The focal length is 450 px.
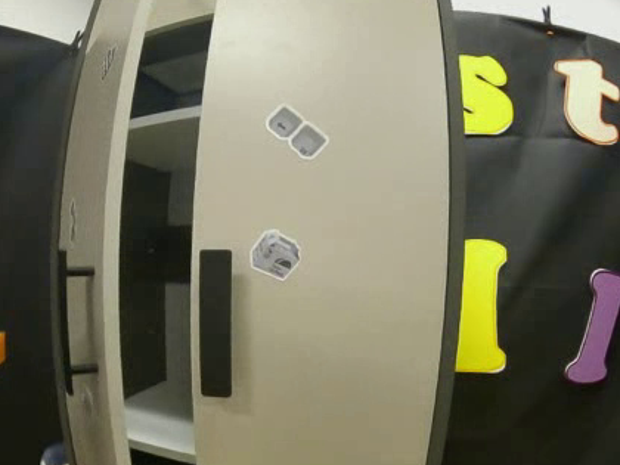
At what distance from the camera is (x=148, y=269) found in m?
0.82

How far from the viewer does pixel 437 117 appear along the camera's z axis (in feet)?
1.47

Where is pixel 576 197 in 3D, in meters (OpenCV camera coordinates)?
(0.610, -0.144, 0.900)

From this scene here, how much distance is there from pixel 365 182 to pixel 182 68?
20.49 inches

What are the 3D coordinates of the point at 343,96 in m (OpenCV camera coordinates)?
(0.035, -0.168, 0.450)

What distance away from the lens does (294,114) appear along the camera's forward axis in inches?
17.66

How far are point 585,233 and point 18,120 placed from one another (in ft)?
4.41

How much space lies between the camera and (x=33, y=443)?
0.80m

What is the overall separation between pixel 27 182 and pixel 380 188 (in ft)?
2.79

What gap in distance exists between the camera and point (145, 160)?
30.46 inches

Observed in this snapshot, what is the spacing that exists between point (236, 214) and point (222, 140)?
0.305 ft

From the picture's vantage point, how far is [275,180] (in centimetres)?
43.8

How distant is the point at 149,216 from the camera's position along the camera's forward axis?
0.83 meters

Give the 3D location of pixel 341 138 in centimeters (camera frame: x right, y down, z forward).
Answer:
(3.2, -11.2, 44.4)

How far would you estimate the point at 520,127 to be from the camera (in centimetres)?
94.1

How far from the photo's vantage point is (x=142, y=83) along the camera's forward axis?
30.18 inches

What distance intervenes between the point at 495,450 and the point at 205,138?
954 mm

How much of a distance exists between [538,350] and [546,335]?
0.04 m

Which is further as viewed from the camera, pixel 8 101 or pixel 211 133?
pixel 8 101

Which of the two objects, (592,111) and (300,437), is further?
(592,111)

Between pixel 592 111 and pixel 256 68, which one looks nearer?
pixel 256 68
